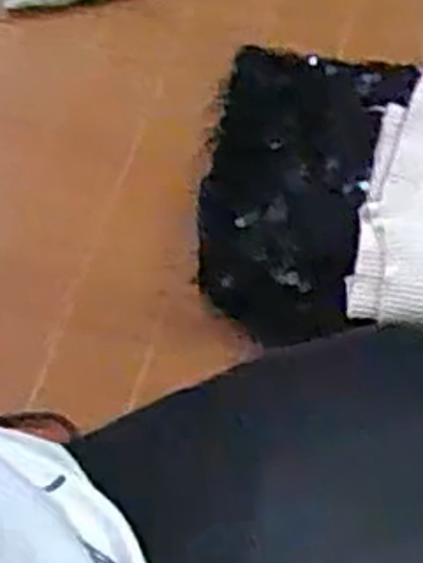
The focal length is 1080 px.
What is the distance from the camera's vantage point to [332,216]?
27.43 inches

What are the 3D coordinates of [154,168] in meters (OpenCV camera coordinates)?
(-0.041, -0.083, 0.795)

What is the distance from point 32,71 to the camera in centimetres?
87.0

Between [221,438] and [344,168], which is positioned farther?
[344,168]

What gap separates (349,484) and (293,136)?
1.039 feet

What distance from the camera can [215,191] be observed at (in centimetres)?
75.9

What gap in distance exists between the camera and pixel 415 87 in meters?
0.75

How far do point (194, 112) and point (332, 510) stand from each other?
385mm

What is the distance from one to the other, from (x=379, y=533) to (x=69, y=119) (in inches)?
18.19

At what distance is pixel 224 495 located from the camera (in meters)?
0.54

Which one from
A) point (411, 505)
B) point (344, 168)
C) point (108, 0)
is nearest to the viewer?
point (411, 505)

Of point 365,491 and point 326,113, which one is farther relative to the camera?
point 326,113

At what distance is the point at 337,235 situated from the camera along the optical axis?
0.69 metres

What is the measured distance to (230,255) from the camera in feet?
2.35

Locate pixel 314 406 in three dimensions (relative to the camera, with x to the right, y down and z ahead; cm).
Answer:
(5.1, 6.2, 53.6)

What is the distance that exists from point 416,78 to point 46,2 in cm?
31.6

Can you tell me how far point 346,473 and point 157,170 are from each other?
1.104ft

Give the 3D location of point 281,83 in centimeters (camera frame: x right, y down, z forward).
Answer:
(5.2, -14.6, 79.5)

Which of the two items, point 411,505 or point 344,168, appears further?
point 344,168

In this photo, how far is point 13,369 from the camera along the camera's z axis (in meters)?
0.78

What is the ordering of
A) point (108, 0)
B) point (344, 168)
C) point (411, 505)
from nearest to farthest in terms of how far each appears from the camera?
point (411, 505)
point (344, 168)
point (108, 0)

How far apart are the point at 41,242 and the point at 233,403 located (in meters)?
0.31

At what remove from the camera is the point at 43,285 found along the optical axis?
0.80 metres
